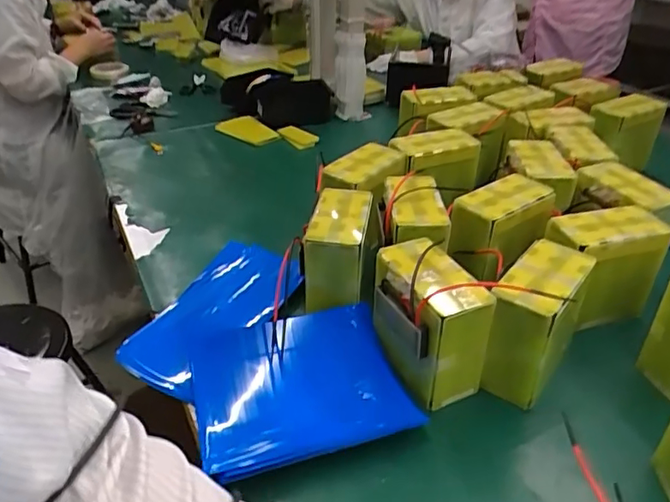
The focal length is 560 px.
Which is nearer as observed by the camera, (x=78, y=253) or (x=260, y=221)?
(x=260, y=221)

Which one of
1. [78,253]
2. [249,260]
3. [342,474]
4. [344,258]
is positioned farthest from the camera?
[78,253]

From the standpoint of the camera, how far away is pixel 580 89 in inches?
50.73

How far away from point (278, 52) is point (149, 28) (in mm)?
834

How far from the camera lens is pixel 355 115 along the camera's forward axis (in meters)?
1.357

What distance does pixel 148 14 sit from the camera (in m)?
2.323

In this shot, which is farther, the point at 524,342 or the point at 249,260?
the point at 249,260

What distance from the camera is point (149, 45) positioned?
1731 mm

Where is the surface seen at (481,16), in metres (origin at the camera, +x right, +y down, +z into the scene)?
(0.499, -0.796, 1.888)

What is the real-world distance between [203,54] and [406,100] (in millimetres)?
875

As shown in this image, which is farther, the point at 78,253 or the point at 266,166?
the point at 78,253

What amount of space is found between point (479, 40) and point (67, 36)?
1293 mm

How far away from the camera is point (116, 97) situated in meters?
1.461

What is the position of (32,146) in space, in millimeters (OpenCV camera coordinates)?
(-885, -305, 1628)

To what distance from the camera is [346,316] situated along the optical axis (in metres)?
0.726

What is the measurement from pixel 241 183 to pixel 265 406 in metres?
0.716

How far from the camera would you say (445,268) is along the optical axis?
656 mm

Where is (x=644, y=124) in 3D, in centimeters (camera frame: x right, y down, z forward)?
(60.9, -24.8, 109.3)

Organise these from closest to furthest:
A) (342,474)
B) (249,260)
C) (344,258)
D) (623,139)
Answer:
1. (342,474)
2. (344,258)
3. (249,260)
4. (623,139)

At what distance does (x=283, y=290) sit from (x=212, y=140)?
2.027ft

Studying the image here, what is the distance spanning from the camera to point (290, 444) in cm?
56.7

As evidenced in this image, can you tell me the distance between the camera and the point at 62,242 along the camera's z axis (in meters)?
1.716

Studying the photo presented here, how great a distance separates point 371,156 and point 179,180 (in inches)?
19.10
